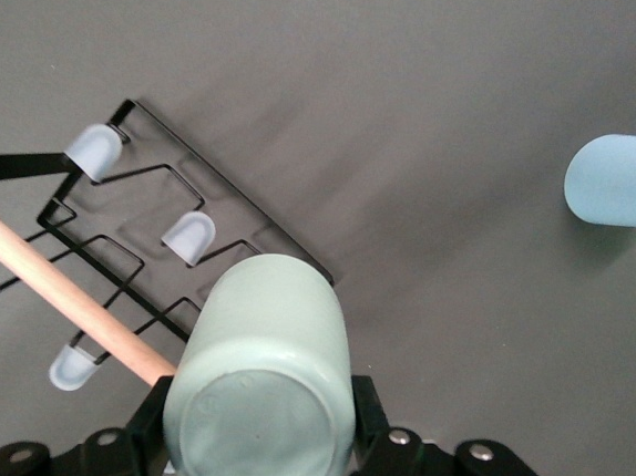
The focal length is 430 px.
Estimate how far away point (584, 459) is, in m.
0.43
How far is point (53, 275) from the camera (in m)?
0.19
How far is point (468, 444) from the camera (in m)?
0.11
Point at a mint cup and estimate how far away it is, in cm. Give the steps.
Position in the image: (260, 412)
Opposite edges: (172, 384), (350, 384)
Apparent size = 350 − 172 = 178 px
Actual size ≈ 5.3 cm
Depth = focal length × actual size ÷ apparent size = 430 × 5.3 ÷ 178 = 12.8 cm
